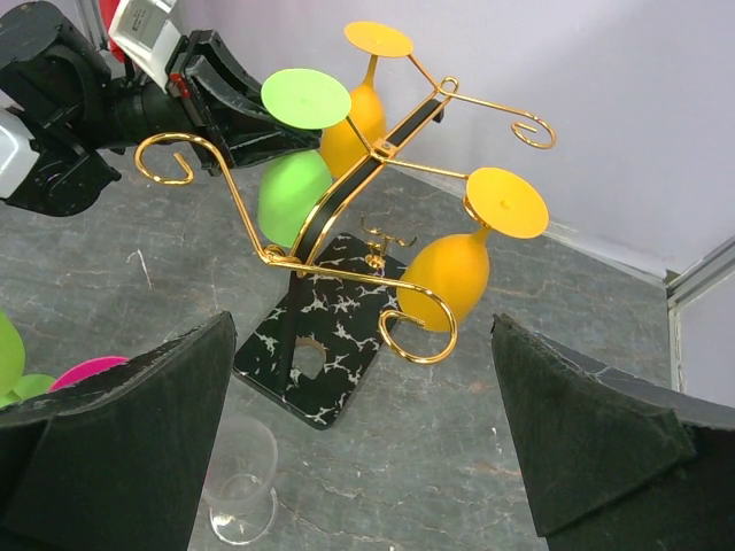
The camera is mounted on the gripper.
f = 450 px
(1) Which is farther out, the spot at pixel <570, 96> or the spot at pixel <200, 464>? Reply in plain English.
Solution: That's the spot at pixel <570, 96>.
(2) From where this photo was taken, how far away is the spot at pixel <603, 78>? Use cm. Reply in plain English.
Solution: 58.5 centimetres or so.
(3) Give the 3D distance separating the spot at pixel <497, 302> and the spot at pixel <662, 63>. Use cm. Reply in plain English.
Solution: Around 36.8 centimetres.
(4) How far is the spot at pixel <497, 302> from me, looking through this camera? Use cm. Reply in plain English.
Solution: 66.9 centimetres from the camera.
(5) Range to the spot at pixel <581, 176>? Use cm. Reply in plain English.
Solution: Around 70.1 centimetres.
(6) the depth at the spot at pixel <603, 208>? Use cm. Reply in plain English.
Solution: Looks like 73.1 centimetres.
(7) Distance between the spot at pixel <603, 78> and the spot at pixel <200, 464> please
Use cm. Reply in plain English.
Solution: Estimated: 66.5 centimetres.
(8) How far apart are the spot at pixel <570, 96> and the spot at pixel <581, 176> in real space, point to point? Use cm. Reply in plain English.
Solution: Roughly 13.6 centimetres in a straight line.
